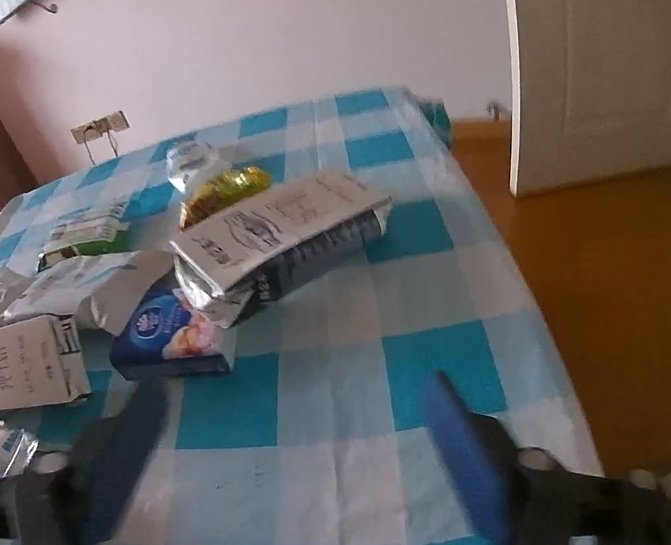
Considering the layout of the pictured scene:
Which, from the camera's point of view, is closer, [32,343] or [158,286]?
[32,343]

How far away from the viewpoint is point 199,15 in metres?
1.166

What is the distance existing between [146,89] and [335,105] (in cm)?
134.4

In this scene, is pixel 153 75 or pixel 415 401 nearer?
pixel 415 401

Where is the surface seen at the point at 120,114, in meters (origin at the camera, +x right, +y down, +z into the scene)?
(-0.911, -0.688, 1.481)

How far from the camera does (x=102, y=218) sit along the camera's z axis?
314 millimetres

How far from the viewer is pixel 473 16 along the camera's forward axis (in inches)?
43.21

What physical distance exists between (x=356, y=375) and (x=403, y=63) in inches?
52.35

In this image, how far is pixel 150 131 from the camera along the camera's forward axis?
5.043ft

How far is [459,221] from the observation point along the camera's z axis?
263 mm

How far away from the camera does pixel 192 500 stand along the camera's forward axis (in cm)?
16.3

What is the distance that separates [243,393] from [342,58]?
134.0cm

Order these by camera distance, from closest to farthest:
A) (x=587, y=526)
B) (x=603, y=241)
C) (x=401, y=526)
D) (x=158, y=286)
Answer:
(x=587, y=526) < (x=401, y=526) < (x=158, y=286) < (x=603, y=241)

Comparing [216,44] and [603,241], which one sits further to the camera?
[216,44]

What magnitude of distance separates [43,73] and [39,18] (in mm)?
280

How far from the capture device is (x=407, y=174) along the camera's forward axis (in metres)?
0.309

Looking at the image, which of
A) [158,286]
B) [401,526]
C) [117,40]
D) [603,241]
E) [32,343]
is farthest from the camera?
[117,40]

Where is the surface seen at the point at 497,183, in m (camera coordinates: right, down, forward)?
(0.515, -0.279, 1.199)

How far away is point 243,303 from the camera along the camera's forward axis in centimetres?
20.8

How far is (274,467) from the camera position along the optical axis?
17.2 cm

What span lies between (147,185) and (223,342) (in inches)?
10.02

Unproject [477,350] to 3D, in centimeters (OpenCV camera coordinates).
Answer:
(7.3, 3.9, 19.6)

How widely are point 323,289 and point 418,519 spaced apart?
14.1 centimetres
